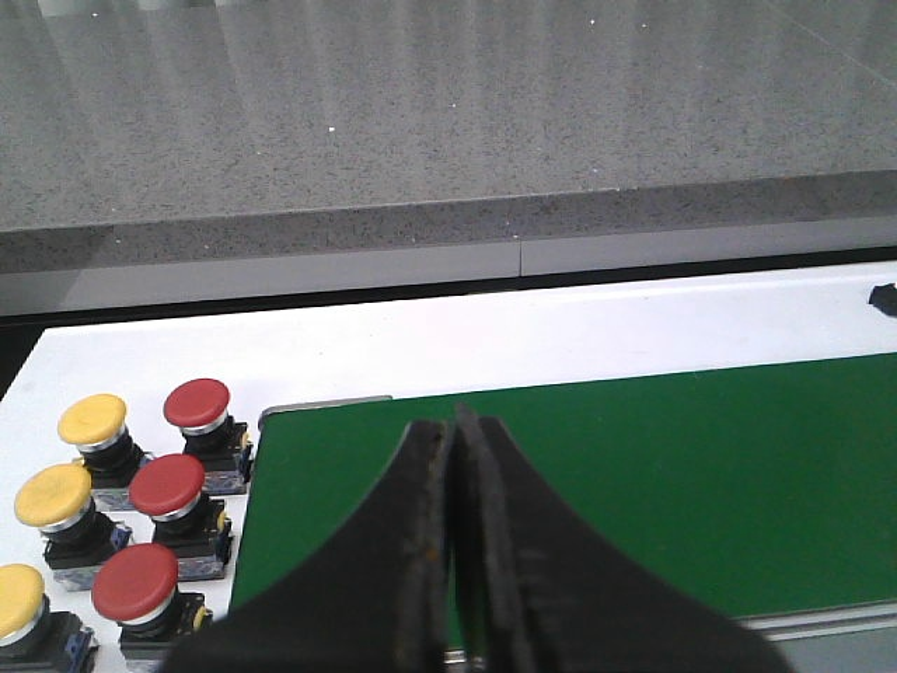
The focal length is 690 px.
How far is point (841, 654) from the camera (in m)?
0.33
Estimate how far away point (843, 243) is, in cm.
60.2
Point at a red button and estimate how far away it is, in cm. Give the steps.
Position in the image: (135, 582)
Edge pixels: (94, 583), (175, 583)
Apparent size = 175 - 94 = 81 px
Physical size ~ 3.8 cm
Depth = focal length * physical size / apparent size = 690 * 3.8 / 81 = 32.4 cm
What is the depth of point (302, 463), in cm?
37.8
